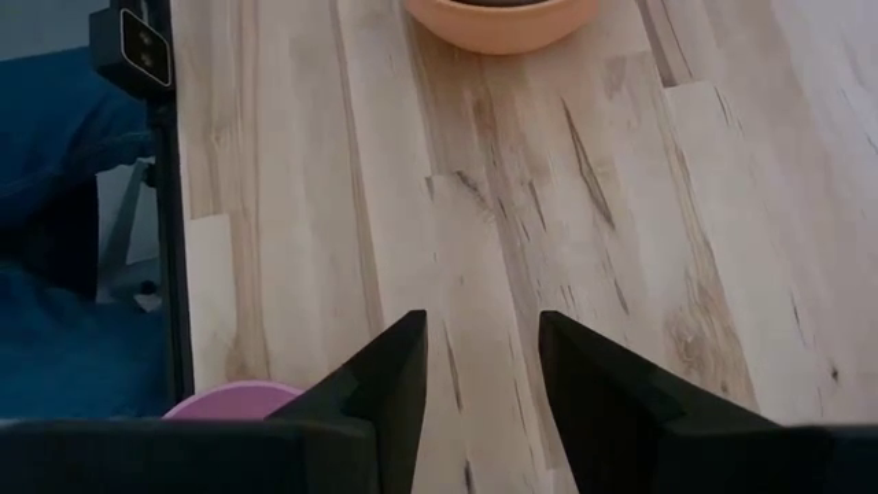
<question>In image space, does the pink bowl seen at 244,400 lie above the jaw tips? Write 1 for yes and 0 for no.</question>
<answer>0</answer>
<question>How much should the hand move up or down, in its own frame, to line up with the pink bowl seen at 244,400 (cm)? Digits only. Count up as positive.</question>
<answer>-10.4</answer>
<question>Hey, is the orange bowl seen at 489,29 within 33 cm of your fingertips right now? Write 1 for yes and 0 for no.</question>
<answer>1</answer>
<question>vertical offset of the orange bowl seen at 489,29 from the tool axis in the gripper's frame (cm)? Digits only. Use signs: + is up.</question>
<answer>8.6</answer>
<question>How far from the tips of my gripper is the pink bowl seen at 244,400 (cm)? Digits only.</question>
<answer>18.5</answer>
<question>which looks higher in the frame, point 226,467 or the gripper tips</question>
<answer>the gripper tips</answer>
